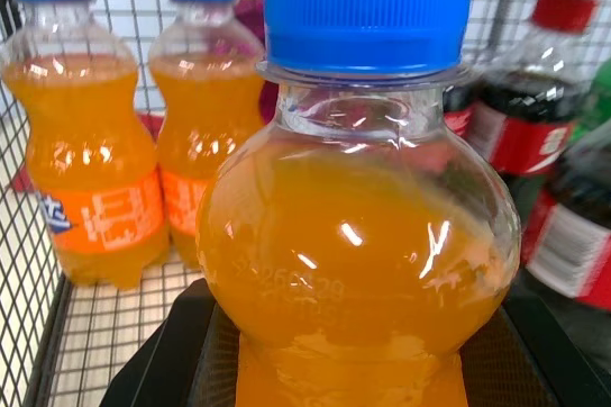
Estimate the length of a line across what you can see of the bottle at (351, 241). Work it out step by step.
Physical span: about 5.3 cm
Endpoints: (198, 241), (518, 241)
Span in the image = 518 - 198 = 320 px
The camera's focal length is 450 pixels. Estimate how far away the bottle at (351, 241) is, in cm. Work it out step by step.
Distance = focal length * physical span / span in the image = 450 * 5.3 / 320 = 7.5 cm
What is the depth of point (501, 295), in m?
0.073
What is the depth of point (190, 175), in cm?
23.5
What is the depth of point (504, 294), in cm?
7.5
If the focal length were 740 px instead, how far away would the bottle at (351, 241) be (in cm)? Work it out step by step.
Distance = focal length * physical span / span in the image = 740 * 5.3 / 320 = 12.3 cm
